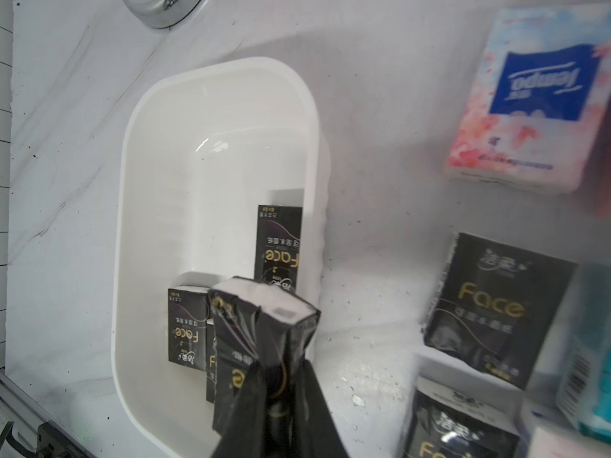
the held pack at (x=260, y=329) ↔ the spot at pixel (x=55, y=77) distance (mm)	517
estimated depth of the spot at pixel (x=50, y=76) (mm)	361
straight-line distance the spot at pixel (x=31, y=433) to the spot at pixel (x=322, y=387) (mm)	531
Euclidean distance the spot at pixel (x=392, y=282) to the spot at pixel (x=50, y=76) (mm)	550
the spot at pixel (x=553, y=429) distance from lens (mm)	131
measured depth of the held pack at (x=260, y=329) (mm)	81
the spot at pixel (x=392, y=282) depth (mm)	178
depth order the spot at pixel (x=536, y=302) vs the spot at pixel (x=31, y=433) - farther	spot at pixel (x=31, y=433)
